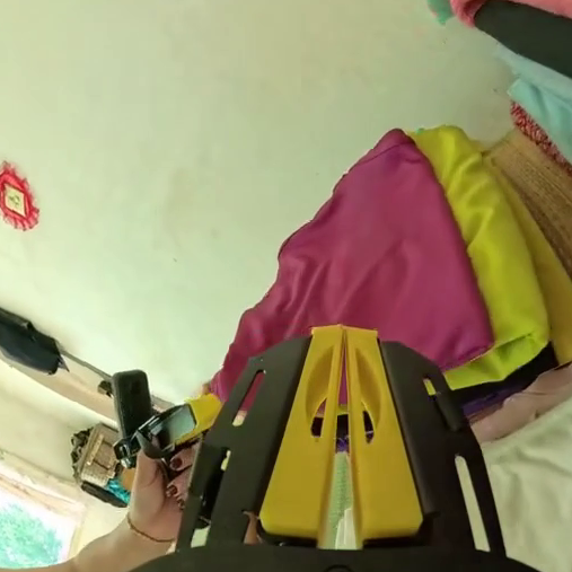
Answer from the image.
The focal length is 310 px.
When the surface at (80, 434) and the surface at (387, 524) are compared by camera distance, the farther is the surface at (80, 434).
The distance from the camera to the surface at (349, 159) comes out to 63 centimetres.
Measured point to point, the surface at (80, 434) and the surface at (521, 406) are 337 centimetres apart.
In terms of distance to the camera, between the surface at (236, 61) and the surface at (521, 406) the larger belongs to the surface at (236, 61).
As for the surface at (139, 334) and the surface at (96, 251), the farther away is the surface at (139, 334).
